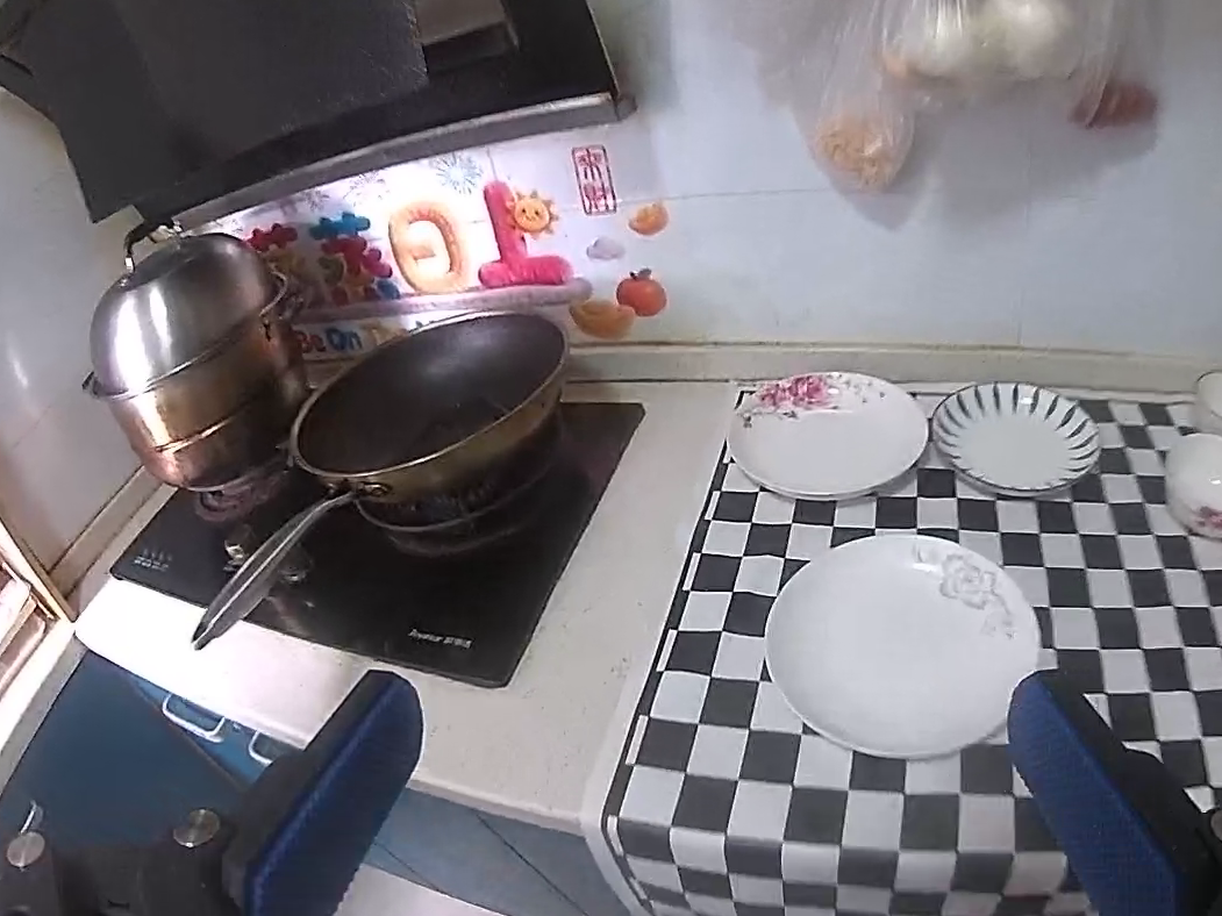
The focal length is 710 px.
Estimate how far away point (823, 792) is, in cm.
47.2
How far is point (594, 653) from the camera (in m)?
0.602
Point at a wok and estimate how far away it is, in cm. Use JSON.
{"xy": [431, 416], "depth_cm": 77.7}
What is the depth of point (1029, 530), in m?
0.634
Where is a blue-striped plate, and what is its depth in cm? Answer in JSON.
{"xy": [1019, 439], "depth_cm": 72.7}
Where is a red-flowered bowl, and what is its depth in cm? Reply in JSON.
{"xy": [1219, 486], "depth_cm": 56.1}
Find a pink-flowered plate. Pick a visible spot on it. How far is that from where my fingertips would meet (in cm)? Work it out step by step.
Where the fingertips would meet: at (713, 650), depth ≈ 13.1 cm
Pink-flowered plate: at (823, 434), depth ≈ 78.4 cm
Forward = object depth − fingertip depth = 78.4 − 13.1 = 65.3 cm
Right of the fingertips ≈ 12.1 cm
Down from the fingertips ≈ -6.8 cm
Straight-line distance = √(forward² + right² + down²) = √(65.3² + 12.1² + (-6.8)²) = 66.8 cm
